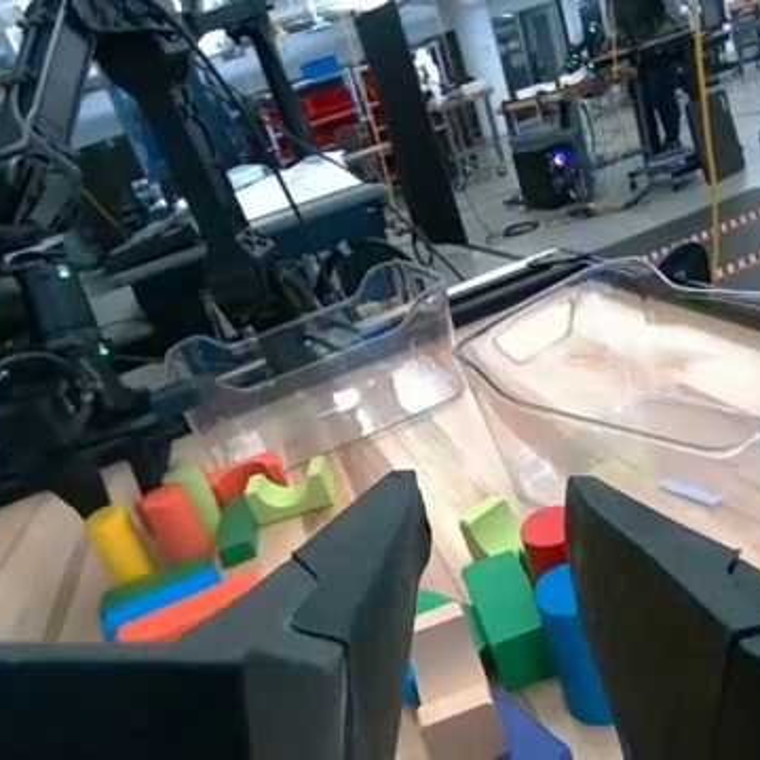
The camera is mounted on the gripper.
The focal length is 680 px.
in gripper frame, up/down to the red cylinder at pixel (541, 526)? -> About 118mm down.
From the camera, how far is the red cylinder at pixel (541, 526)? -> Close to 317mm.
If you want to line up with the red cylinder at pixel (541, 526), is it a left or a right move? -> Hmm, right.
